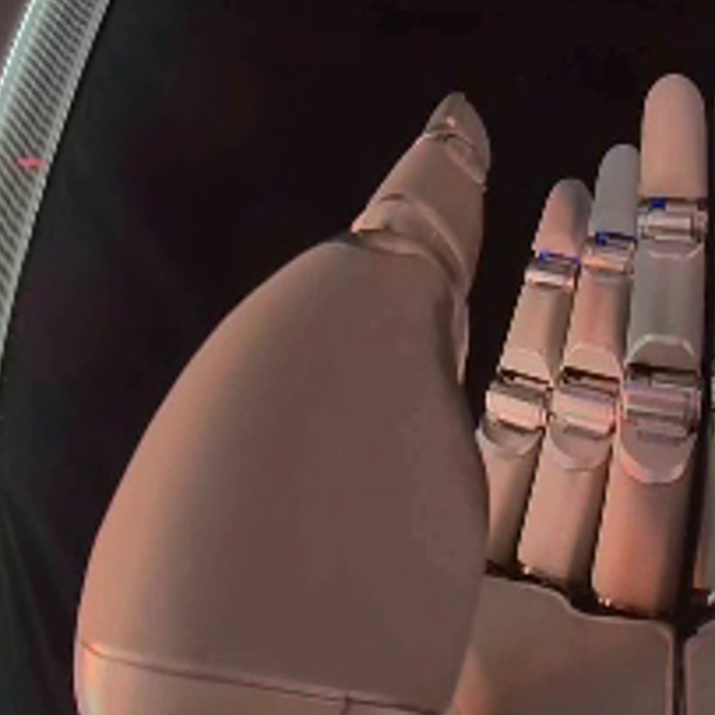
Point [290, 128] is how far from the camera? Tell me briefly. -> Point [290, 128] sits 0.756m from the camera.
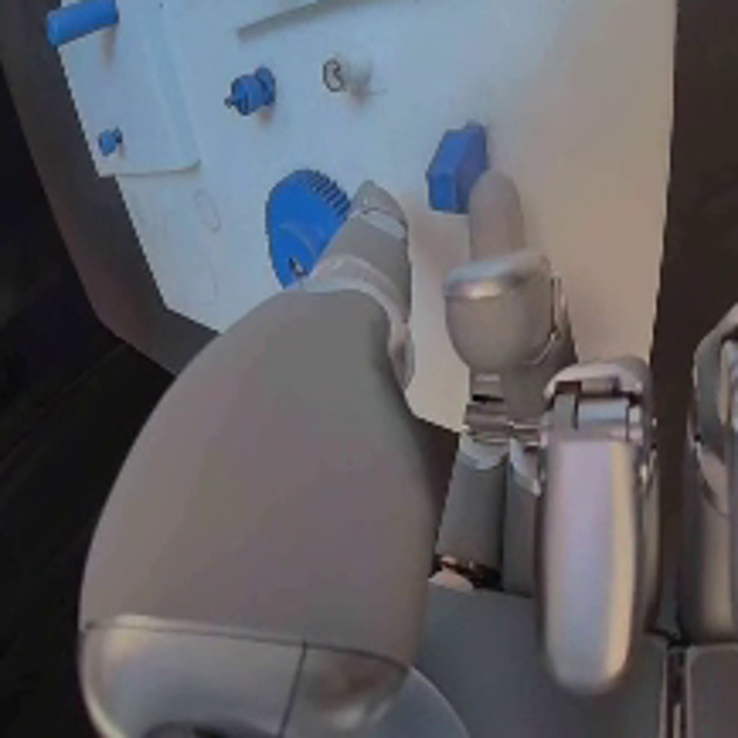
Point [25, 542] is how far from the camera? Tell me briefly. -> Point [25, 542] sits 0.662m from the camera.
